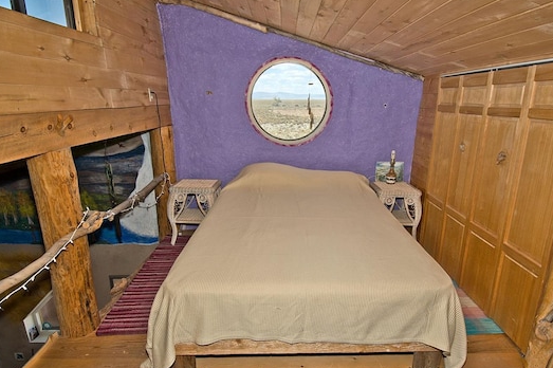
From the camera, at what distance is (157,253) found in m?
3.54

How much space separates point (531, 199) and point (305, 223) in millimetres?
1532

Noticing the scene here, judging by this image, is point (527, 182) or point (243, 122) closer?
point (527, 182)

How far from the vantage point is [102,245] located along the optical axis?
14.4 ft

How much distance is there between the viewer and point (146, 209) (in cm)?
425

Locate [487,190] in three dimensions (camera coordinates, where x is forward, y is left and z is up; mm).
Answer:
(2458, -1618, -53)

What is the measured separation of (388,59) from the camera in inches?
132

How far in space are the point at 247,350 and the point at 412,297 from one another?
982 mm

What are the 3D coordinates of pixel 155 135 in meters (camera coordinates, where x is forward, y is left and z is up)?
(3.70, 1.29, 0.52)

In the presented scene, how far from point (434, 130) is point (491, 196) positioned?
3.73 ft

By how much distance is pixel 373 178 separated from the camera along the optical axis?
3993 mm

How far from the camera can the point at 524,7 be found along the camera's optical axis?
4.59 feet

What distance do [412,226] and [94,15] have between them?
10.9ft

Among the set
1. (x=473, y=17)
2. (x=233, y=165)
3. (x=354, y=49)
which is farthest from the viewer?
(x=233, y=165)

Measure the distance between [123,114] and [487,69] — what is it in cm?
288

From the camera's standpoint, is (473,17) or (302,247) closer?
(473,17)

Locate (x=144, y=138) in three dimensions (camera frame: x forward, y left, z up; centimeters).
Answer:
(409, 156, 55)

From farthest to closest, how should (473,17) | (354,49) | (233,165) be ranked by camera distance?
1. (233,165)
2. (354,49)
3. (473,17)

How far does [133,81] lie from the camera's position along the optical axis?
117 inches

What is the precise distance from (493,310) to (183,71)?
12.2 ft

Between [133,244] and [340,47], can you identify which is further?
[133,244]

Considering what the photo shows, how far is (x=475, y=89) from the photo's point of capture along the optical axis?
2655mm

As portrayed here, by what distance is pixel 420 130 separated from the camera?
147 inches
